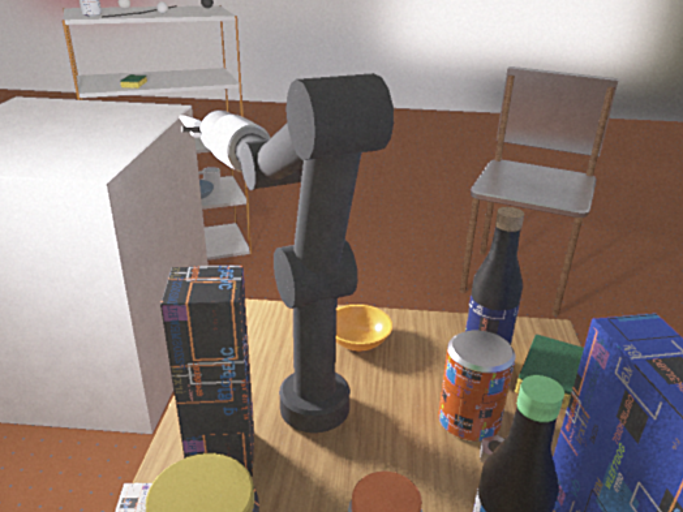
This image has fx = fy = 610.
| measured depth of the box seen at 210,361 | 56.1 cm |
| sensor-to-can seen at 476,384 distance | 64.7 cm |
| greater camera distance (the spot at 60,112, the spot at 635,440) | the spot at 60,112 |
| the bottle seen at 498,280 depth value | 71.2 cm |
